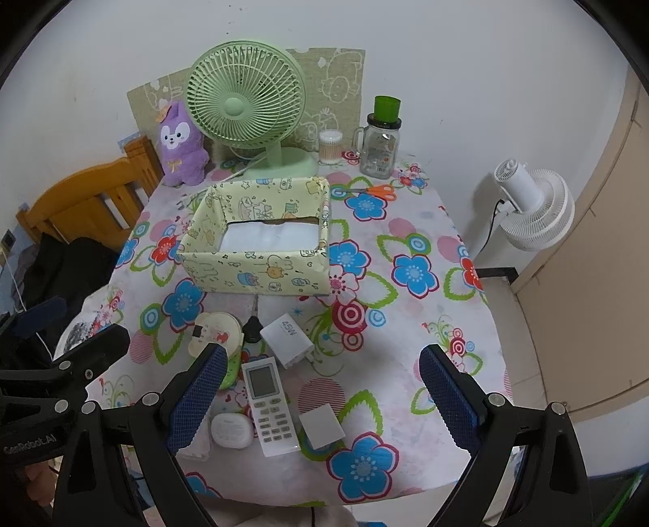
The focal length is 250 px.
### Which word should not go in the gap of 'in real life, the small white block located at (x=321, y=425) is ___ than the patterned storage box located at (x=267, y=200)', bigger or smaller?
bigger

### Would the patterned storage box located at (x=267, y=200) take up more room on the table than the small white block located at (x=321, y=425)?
yes

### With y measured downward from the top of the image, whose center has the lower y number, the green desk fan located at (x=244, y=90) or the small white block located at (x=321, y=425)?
the green desk fan

